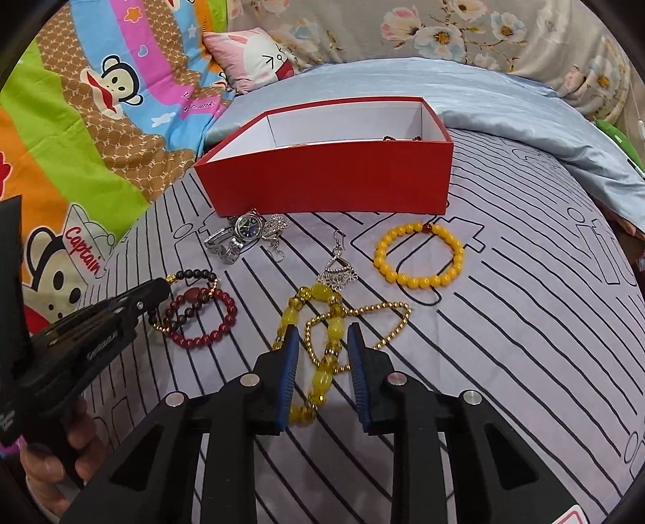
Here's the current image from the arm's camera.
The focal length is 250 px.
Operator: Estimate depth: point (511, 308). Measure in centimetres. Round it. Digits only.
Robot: 13
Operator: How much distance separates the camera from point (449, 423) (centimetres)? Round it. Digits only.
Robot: 6
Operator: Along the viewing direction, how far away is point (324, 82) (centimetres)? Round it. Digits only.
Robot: 57
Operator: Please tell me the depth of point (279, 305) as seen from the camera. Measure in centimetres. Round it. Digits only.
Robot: 17
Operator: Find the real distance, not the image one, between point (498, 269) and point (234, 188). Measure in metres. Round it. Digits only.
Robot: 0.23
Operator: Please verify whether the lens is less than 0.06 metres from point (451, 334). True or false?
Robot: false
